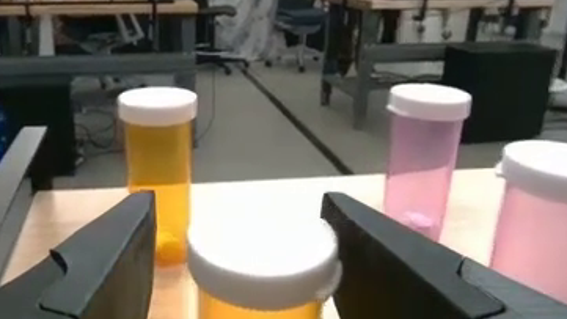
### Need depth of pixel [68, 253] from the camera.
The camera is 72 mm from pixel [68, 253].

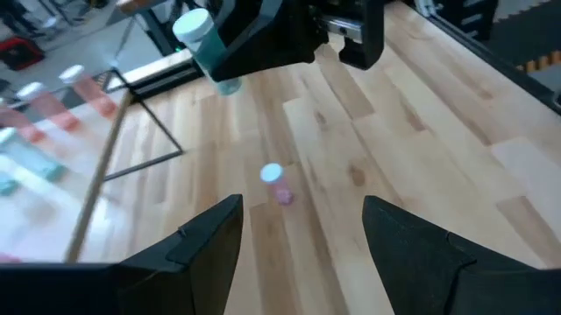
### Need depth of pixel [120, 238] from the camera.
The camera is 428 mm from pixel [120, 238].

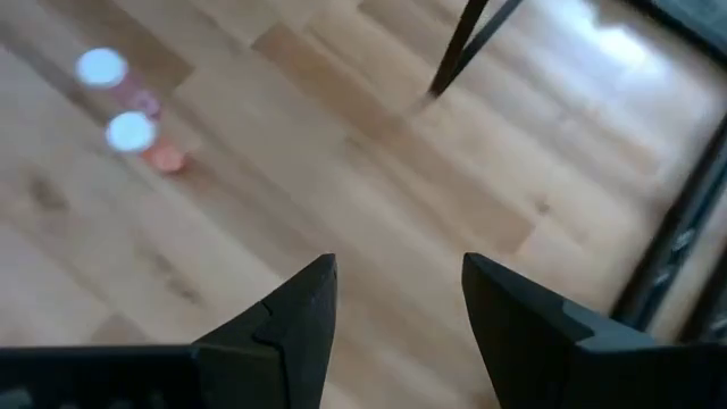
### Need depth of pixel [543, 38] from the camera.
The camera is 350 mm from pixel [543, 38].

